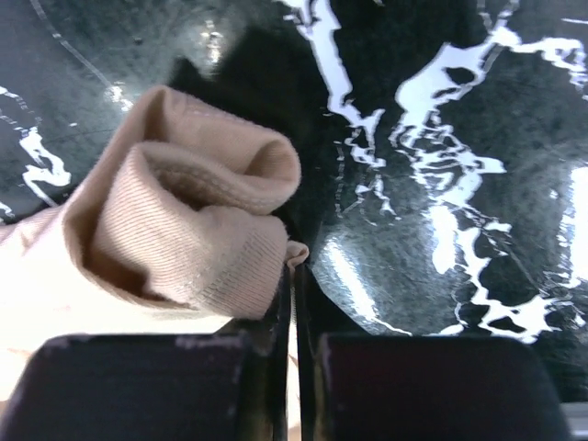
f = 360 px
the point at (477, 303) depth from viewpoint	15 cm
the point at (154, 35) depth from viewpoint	9 cm
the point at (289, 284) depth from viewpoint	12 cm
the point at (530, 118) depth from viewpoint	10 cm
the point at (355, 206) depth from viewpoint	12 cm
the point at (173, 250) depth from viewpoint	9 cm
